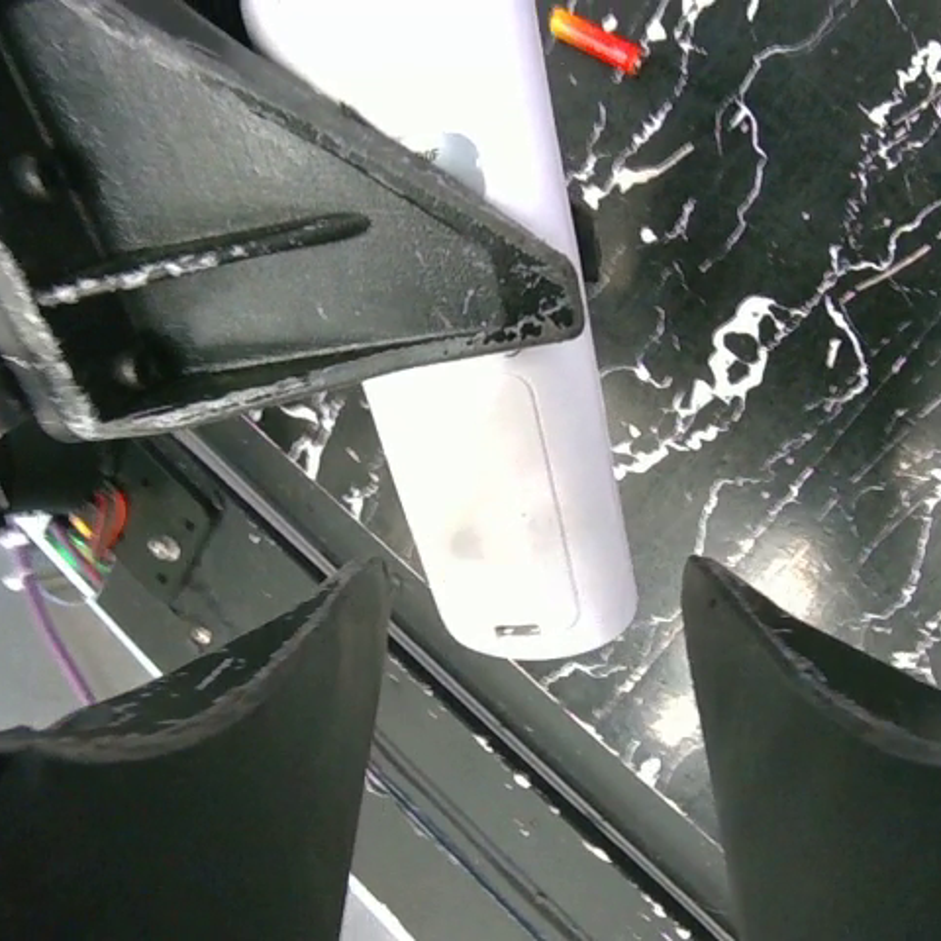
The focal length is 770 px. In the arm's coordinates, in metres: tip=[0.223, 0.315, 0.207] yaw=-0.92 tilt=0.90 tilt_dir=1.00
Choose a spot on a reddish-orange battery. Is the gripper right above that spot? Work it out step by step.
Reddish-orange battery: pixel (598, 44)
Spot straight below the gripper: (547, 574)
Gap right in the image: about -0.047 m (as if seen from straight overhead; perspective puts the point's pixel right of the landing spot)
Gap up in the image: about 0.192 m
Image right, in the arm's axes = (cos(yaw), sin(yaw)) = (cos(-0.92), sin(-0.92)) = (0.606, -0.796)
Image up, in the arm's axes = (-sin(yaw), cos(yaw)) = (0.796, 0.606)
Move = gap right * image right + gap up * image up = -0.047 * (0.606, -0.796) + 0.192 * (0.796, 0.606) = (0.124, 0.154) m
New position = tip + move = (0.223, 0.315) + (0.124, 0.154) = (0.347, 0.469) m
Length of the move = sqrt(0.124^2 + 0.154^2) = 0.198 m
Lined up (within 0.02 m)? 0.198 >= 0.02, so no
